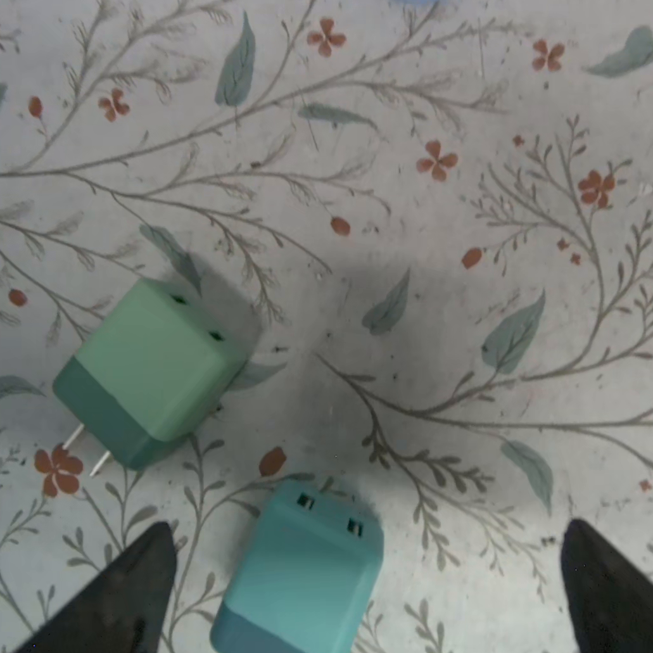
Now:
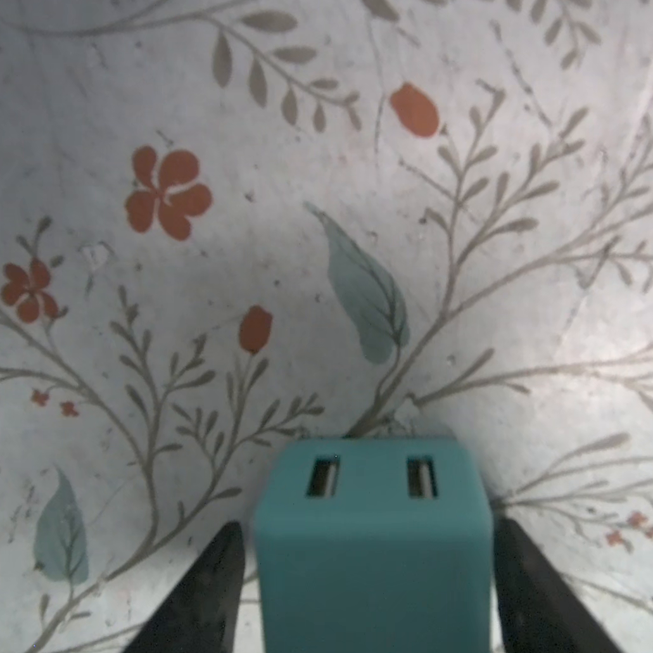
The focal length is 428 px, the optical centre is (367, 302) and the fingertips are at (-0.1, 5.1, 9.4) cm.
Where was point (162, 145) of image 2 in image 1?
out of view
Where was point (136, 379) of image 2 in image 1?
[627, 260]
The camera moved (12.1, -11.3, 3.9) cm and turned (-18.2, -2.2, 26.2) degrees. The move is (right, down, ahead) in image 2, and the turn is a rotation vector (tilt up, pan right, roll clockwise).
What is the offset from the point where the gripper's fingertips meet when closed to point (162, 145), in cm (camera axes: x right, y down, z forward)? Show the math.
Match in image 1: out of view, so can't triangulate
Depth by eye ≈ 7.8 cm
Right of the camera ≈ -3.7 cm
Down from the camera ≈ -2.7 cm
Offset = (right, down, depth) − fingertips = (-3.7, -2.7, 7.8) − (-0.1, 5.1, 9.4) = (-3.6, -7.8, -1.6) cm
If I closed now, would that point be between the fingertips? no
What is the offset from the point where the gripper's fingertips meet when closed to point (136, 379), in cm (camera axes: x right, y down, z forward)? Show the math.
Match in image 1: (627, 260)
Lens distortion: small
Corrected for the turn = (627, 260) rotated by (18.2, 2.2, -26.2) degrees = (601, -25)
Shift in x = 601 − 136 = 465 px
Pixels from centre = 601 − 367 = 234 px
Depth = (focal length × move right − pixels from centre × move ahead) / shift = (428 × 12.1 − 234 × 3.9) / 465 = (5178.8 − 912.6) / 465 = 4266.2 / 465 = 9.2 cm
Right of the camera ≈ -5.0 cm
Down from the camera ≈ 1.5 cm
Offset = (right, down, depth) − fingertips = (-5.0, 1.5, 9.2) − (-0.1, 5.1, 9.4) = (-4.9, -3.6, -0.2) cm
If I closed now, would that point be between the fingertips? no
